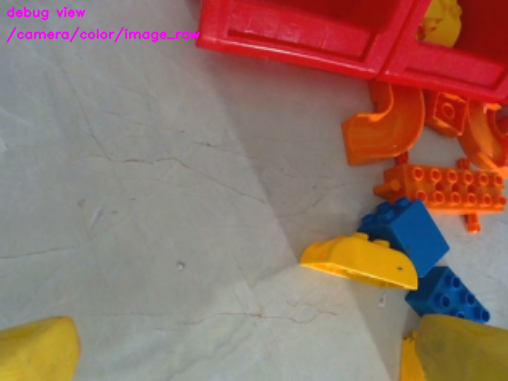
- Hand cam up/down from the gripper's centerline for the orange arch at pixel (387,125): up
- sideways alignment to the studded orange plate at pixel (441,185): right by 14.0 centimetres
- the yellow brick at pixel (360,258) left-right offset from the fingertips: right by 6.4 centimetres
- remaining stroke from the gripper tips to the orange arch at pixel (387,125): 16.9 centimetres
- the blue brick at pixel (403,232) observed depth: 20.2 centimetres
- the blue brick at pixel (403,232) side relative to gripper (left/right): right
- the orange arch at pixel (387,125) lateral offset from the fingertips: right by 10.1 centimetres
